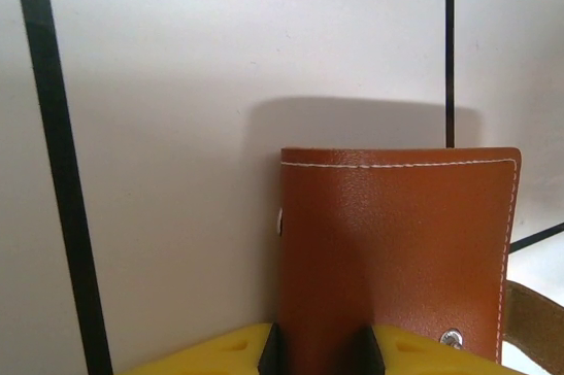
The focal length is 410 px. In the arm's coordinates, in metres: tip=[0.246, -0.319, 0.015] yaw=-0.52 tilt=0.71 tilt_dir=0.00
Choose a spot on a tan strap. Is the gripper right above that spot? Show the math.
Tan strap: at (556, 337)
Spot straight below the gripper: (322, 343)
Offset right in the image ~ 0.064 m
Offset up in the image ~ -0.009 m
Image right, in the arm's axes = (cos(yaw), sin(yaw)) = (cos(-0.52), sin(-0.52)) = (0.868, -0.497)
Image up, in the arm's axes = (-sin(yaw), cos(yaw)) = (0.497, 0.868)
Move = offset right * image right + offset up * image up = 0.064 * (0.868, -0.497) + (-0.009) * (0.497, 0.868) = (0.051, -0.040) m
New position = tip + move = (0.246, -0.319) + (0.051, -0.040) = (0.297, -0.359) m
Length of the move = sqrt(0.051**2 + (-0.040)**2) = 0.065 m
Lined up (within 0.02 m)? 0.065 >= 0.02, so no
